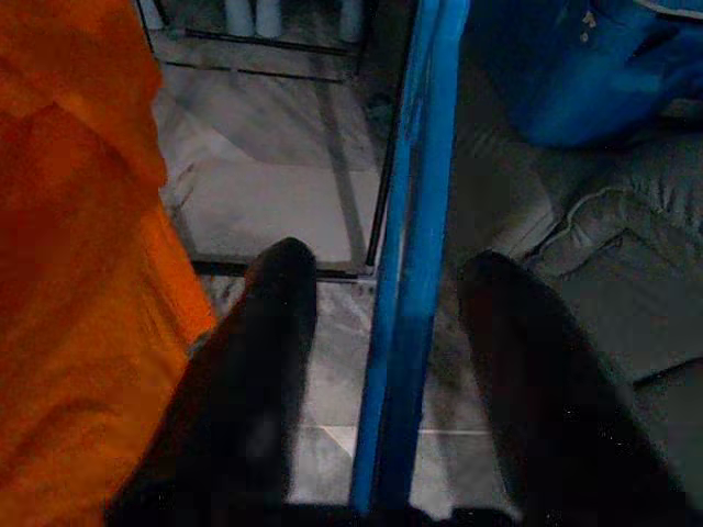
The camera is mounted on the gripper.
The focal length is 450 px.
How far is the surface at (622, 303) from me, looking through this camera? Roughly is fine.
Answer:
42 cm
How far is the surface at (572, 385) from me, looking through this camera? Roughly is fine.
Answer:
6 cm
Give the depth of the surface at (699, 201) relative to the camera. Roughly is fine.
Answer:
34 cm
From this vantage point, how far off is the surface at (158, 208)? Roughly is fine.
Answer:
23 cm
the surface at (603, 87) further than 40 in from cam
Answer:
no
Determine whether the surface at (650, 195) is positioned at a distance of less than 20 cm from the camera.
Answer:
no
